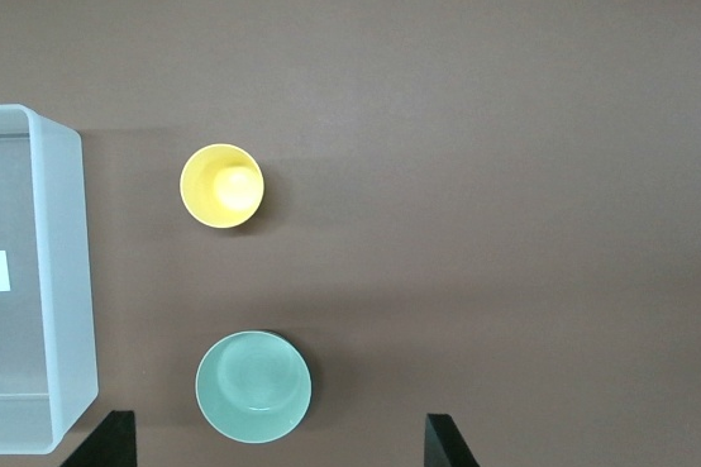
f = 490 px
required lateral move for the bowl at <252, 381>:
left
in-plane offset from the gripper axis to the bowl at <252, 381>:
left 2.3 inches, down 5.3 inches
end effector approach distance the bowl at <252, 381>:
14.7 inches
